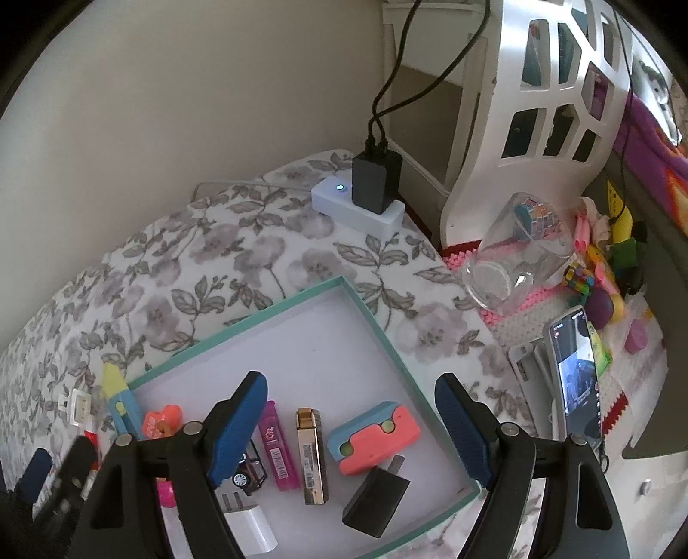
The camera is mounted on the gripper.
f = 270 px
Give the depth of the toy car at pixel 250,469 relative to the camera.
Approx. 166 mm
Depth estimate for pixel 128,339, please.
Approx. 252 mm
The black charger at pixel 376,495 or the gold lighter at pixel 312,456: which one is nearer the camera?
The black charger
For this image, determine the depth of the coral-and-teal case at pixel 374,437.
Approx. 185 mm
